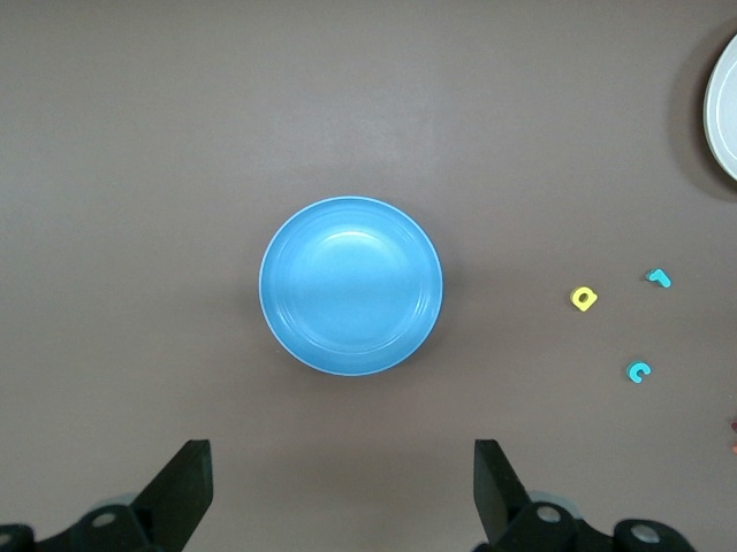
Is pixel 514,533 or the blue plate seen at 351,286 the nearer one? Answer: Pixel 514,533
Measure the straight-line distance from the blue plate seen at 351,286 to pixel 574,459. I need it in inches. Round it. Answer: Approximately 14 in
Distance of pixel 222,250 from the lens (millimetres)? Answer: Approximately 495 mm
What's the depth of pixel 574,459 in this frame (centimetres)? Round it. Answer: Approximately 55 cm
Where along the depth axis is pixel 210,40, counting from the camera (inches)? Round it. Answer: Approximately 18 in
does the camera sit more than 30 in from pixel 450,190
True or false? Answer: False
